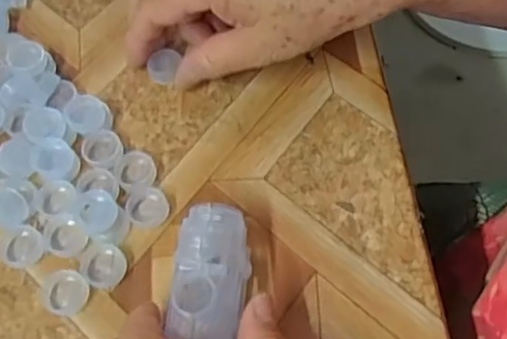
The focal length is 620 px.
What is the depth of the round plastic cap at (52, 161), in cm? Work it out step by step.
Endpoints: (30, 159), (78, 159)
Actual size ≈ 2.5 cm
Size in the image = 78 - 30 = 48 px
Distance = focal length · actual size / size in the image = 620 · 2.5 / 48 = 32.3 cm
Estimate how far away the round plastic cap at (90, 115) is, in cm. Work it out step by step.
Endpoints: (63, 114), (112, 114)
Actual size ≈ 2.7 cm
Size in the image = 112 - 63 = 49 px
Distance = focal length · actual size / size in the image = 620 · 2.7 / 49 = 34.2 cm
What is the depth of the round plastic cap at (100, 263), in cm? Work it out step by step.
Endpoints: (78, 266), (127, 266)
Actual size ≈ 2.4 cm
Size in the image = 127 - 78 = 49 px
Distance = focal length · actual size / size in the image = 620 · 2.4 / 49 = 30.4 cm
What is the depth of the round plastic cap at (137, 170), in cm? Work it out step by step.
Endpoints: (130, 150), (130, 191)
Actual size ≈ 2.1 cm
Size in the image = 191 - 150 = 41 px
Distance = focal length · actual size / size in the image = 620 · 2.1 / 41 = 31.8 cm
